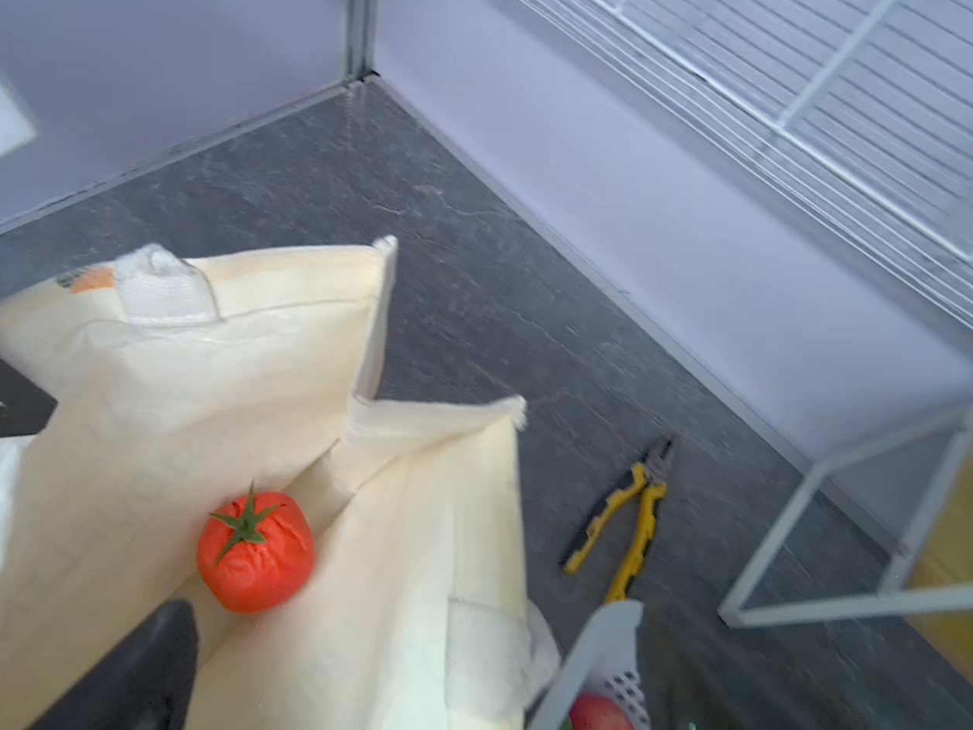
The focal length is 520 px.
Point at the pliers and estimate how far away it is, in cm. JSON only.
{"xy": [652, 470], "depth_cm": 48.9}
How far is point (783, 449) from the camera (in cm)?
53.9
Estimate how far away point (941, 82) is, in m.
0.352
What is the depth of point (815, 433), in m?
0.535
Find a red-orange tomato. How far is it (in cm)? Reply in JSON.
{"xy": [256, 547], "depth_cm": 33.9}
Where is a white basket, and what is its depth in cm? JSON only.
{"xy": [605, 679], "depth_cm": 38.3}
